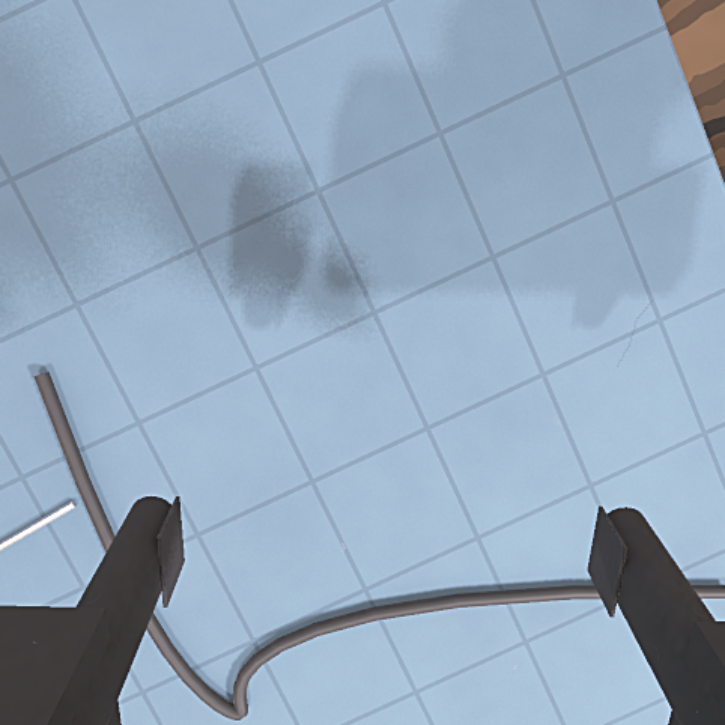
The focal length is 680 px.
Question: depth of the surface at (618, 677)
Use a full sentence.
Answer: By my estimate, the surface at (618, 677) is 271 mm from the camera.

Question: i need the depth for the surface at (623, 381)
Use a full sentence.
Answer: From where the picture was taken, the surface at (623, 381) is about 255 mm away.

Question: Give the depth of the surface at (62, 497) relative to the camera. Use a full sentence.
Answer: From the lens, the surface at (62, 497) is about 250 mm away.

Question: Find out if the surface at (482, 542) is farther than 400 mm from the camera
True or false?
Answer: False.

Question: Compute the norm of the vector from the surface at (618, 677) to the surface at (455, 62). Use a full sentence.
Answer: A string stretched from the surface at (618, 677) to the surface at (455, 62) would measure 244 mm.

